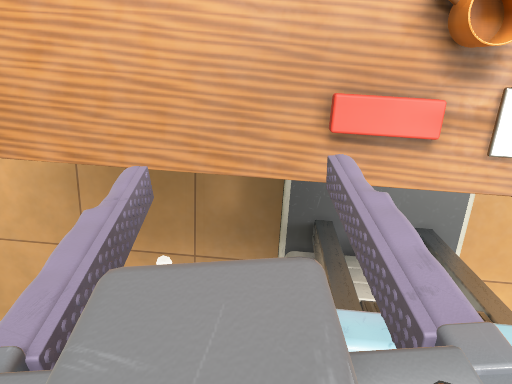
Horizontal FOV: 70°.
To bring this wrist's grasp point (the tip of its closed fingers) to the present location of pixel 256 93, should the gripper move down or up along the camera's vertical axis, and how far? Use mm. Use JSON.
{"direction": "up", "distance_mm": 126}

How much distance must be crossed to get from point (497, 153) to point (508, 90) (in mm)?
81

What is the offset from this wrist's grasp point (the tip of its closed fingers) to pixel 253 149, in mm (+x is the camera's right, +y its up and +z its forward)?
(4, 53, 345)

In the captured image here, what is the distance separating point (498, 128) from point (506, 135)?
0.015 metres

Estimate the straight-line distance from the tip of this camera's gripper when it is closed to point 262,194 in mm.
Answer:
1165

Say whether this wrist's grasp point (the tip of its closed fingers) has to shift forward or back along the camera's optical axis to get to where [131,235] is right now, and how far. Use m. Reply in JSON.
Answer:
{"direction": "back", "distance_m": 0.033}

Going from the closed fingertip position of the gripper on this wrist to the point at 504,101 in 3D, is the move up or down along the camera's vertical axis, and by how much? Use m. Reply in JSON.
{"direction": "up", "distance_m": 0.108}

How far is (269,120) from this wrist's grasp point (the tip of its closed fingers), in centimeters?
34.4

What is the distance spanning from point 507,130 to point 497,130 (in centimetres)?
1.2

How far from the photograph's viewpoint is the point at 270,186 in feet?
4.336

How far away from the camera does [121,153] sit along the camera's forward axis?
20.84 inches

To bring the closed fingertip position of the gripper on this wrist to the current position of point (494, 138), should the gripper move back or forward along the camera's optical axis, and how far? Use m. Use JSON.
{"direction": "forward", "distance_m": 0.310}

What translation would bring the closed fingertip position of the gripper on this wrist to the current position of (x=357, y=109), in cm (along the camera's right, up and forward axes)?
(13.7, 9.8, 29.4)

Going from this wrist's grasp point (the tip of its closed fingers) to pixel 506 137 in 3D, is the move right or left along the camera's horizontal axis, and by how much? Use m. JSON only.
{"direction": "right", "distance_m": 0.336}

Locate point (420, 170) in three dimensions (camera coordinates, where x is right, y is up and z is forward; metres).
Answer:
(0.229, 0.030, 0.505)

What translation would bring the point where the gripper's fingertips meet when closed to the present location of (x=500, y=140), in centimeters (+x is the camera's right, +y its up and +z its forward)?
(33.0, 6.1, 30.9)

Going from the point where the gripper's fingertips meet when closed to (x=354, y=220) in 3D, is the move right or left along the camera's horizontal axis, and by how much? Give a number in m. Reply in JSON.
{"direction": "right", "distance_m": 0.042}

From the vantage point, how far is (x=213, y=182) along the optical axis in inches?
52.47

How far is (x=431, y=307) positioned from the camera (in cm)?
8.2

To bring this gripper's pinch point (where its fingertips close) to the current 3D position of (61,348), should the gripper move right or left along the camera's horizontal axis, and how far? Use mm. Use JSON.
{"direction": "left", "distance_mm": 37}
